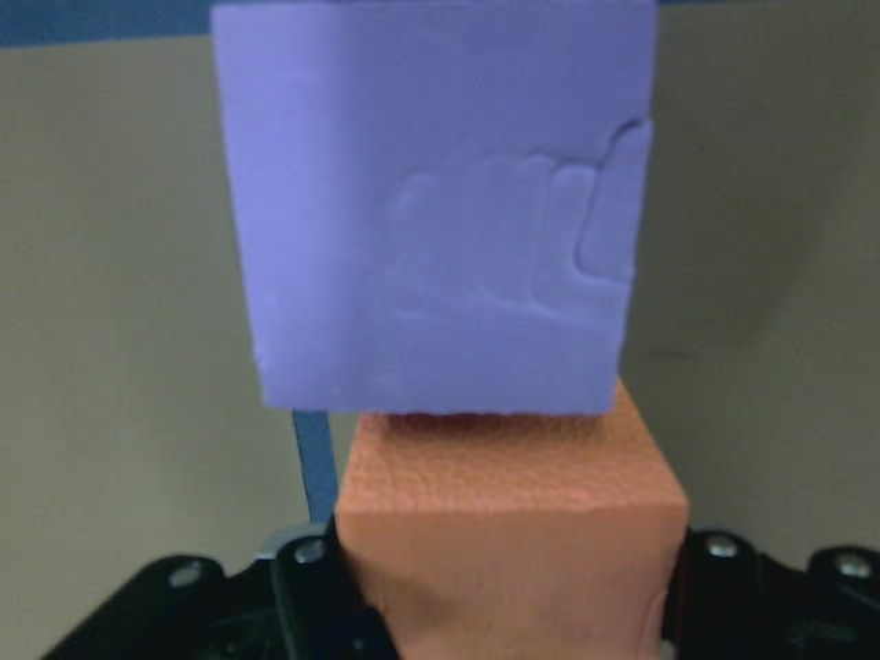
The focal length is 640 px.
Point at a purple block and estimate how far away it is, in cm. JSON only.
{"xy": [437, 158], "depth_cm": 9.0}
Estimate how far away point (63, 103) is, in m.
0.15
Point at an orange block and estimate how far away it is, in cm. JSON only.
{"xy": [517, 536], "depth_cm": 10.5}
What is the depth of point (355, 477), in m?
0.11
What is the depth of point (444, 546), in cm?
10.6
